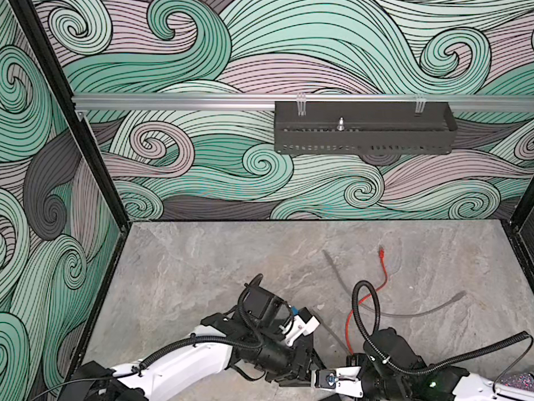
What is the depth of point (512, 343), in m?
0.553
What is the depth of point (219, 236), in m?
1.213
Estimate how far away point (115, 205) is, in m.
1.224
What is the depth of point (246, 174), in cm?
117.3
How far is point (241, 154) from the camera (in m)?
1.128
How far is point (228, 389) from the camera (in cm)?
90.8
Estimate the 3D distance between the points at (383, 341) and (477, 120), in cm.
69.4
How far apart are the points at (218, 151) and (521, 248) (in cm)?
94.1
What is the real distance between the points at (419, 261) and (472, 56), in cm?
51.7
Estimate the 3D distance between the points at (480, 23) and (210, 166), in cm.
73.6
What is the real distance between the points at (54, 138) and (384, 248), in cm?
87.3
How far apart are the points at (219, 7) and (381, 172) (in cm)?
58.0
